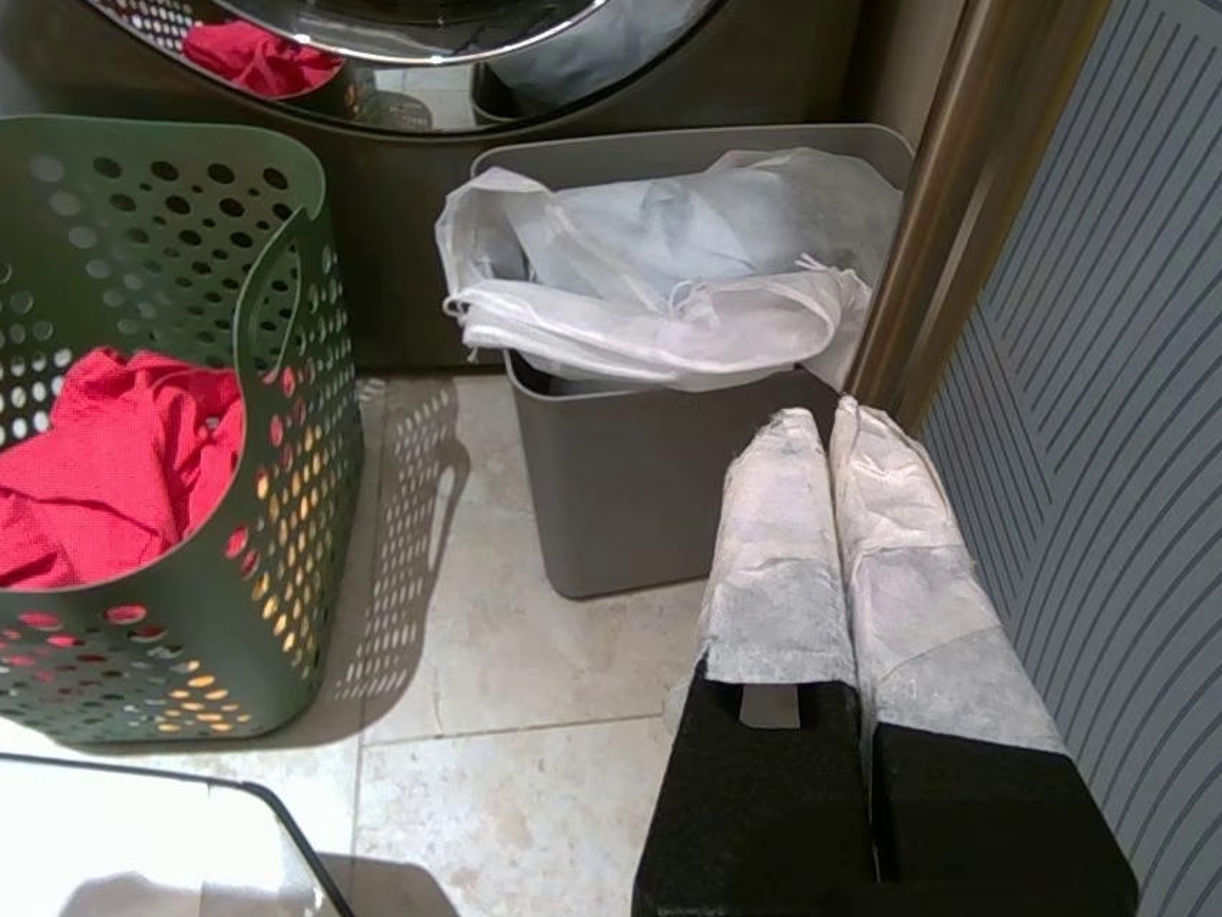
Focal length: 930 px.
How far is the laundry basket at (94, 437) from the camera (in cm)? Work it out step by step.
Physical span ≈ 44.5 cm
Edge pixels: (94, 119), (94, 742)
Apparent span = 742 - 119 = 623 px
Distance from the camera = focal length * physical span / apparent span = 930 * 44.5 / 623 = 66.4 cm
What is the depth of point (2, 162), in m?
0.650
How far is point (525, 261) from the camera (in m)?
0.636
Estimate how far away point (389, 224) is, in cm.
78.0
